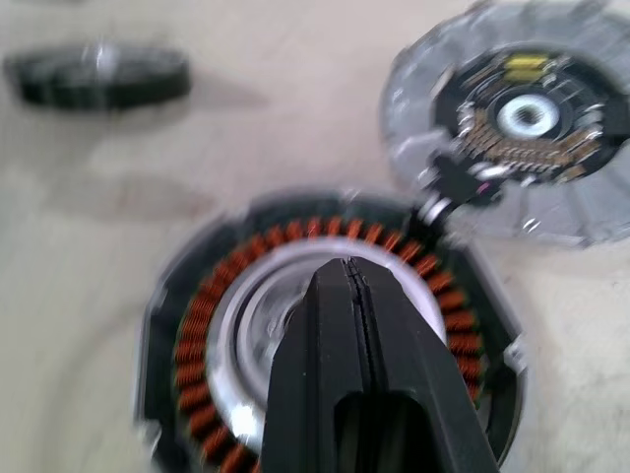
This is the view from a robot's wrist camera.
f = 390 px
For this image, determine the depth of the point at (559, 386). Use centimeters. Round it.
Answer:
The depth is 10 cm.
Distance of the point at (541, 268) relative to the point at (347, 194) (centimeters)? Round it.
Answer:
That's roughly 7 cm.
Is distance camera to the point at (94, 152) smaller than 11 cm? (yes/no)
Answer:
no
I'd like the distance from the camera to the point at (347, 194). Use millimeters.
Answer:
Roughly 125 mm.
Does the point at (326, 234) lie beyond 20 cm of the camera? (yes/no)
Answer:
no
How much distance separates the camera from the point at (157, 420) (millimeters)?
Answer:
About 91 mm from the camera.
